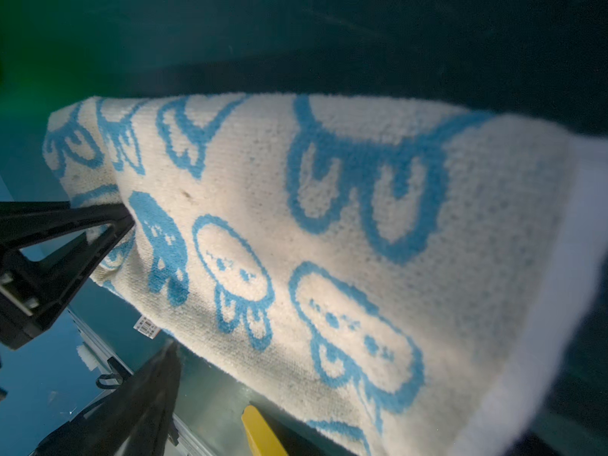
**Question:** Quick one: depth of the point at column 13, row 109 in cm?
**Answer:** 23.8 centimeters

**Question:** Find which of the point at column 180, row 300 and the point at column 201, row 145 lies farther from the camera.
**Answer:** The point at column 180, row 300

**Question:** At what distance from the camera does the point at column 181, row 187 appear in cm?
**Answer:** 10.7 centimeters

